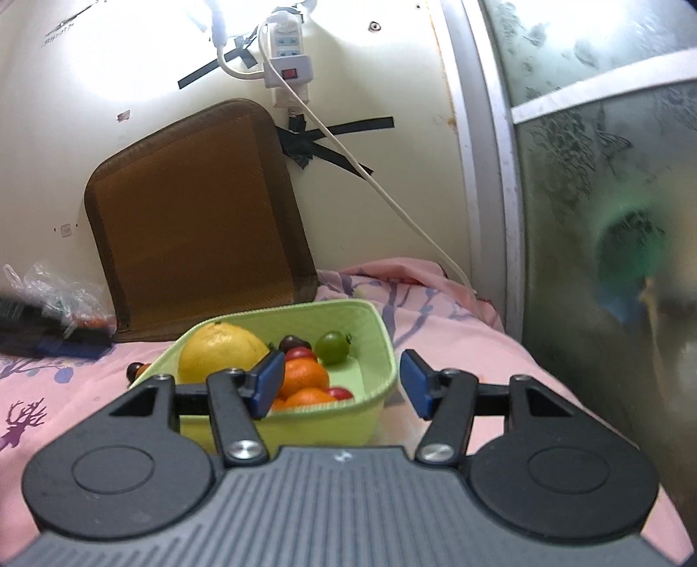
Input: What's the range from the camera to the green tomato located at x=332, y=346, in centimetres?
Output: About 28.7 centimetres from the camera.
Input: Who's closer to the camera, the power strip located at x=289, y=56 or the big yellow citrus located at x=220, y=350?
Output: It's the big yellow citrus.
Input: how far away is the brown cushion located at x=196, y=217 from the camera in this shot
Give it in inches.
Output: Looks like 18.5 inches.
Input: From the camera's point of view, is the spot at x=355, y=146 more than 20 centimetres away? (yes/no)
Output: yes
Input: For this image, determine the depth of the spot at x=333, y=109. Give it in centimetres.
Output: Maybe 45.8 centimetres.
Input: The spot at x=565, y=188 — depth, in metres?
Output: About 0.306 metres.
